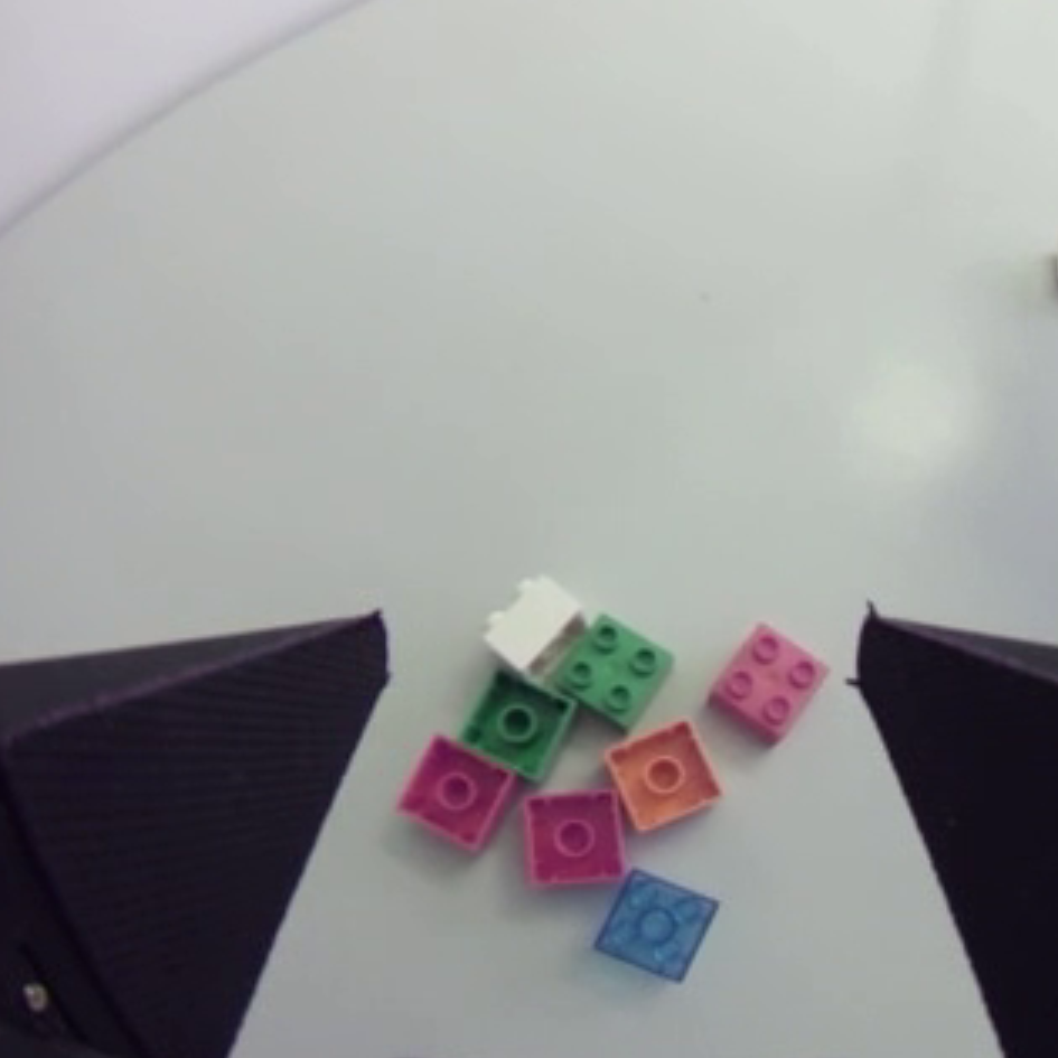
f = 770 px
In a mirrored copy of the camera image, which side of the blue brick near column 656, row 928 would the square pink brick near column 461, row 790 appear on: left or right?
=> Right.
Printing this photo line by line beginning at the top, would the blue brick near column 656, row 928 start printing earlier than the green brick near column 609, row 673?
=> No.
